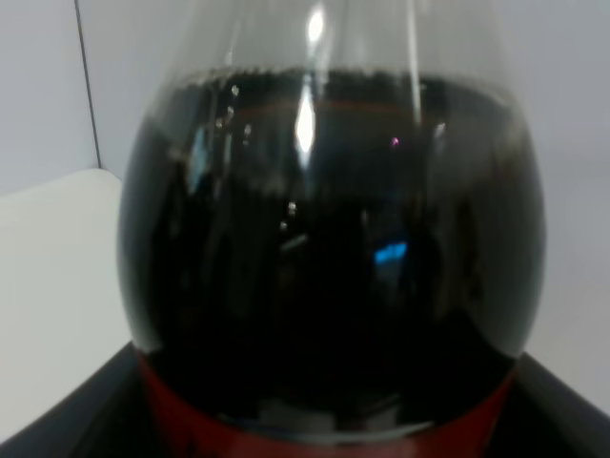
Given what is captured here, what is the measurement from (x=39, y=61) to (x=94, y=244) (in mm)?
209

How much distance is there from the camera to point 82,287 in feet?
1.849

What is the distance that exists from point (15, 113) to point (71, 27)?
11.2 cm

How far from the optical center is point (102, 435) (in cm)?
9.4

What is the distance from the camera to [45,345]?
0.498 metres

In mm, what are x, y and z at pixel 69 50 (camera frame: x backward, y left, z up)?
(-655, 266, 200)

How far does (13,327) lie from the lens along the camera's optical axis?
1.675 feet

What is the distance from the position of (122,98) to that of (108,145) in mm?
86

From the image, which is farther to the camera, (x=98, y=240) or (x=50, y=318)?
(x=98, y=240)

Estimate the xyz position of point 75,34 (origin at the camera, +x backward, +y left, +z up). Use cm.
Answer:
(-65.2, 25.7, 21.6)

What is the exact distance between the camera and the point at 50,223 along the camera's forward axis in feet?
2.094

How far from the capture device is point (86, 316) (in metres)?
0.534

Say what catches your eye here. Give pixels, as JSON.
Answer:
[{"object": "bottle", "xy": [324, 258]}]

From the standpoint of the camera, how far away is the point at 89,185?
27.92 inches

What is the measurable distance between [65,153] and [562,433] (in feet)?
2.346

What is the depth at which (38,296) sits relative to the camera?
1.795ft

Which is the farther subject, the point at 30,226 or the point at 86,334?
the point at 30,226

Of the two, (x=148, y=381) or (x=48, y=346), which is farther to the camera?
(x=48, y=346)
